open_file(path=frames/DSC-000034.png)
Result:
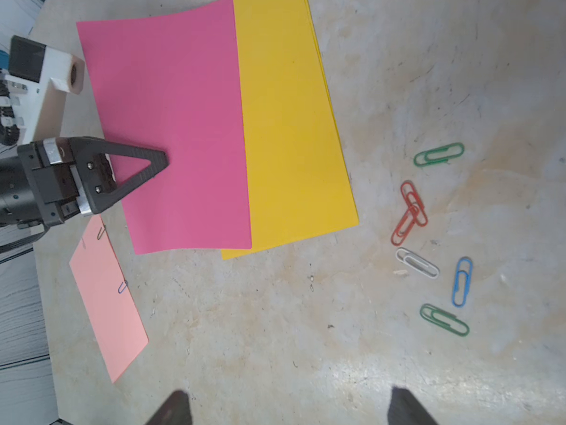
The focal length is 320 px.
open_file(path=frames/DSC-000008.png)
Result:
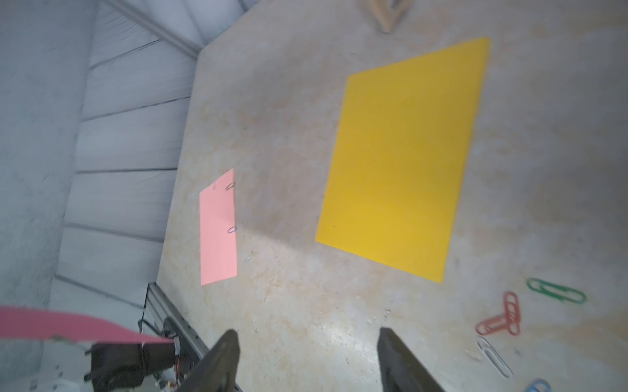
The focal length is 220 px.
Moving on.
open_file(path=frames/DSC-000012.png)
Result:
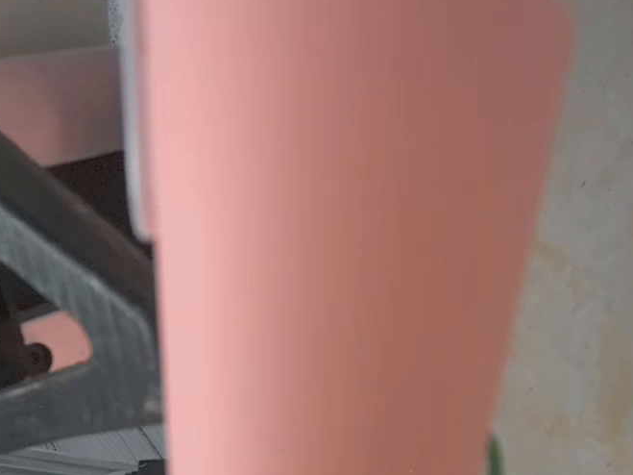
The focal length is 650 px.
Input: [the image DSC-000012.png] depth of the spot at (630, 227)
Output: The z-distance from the camera to the spot at (630, 227) is 31.9 centimeters.
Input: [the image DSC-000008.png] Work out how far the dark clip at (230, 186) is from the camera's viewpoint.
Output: The dark clip at (230, 186) sits 44.8 centimeters from the camera.
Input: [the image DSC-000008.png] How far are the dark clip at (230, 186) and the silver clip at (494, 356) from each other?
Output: The dark clip at (230, 186) and the silver clip at (494, 356) sit about 43.8 centimeters from each other.
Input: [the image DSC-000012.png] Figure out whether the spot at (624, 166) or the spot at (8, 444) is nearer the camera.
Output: Of the spot at (8, 444) and the spot at (624, 166), the lower depth value goes to the spot at (8, 444).
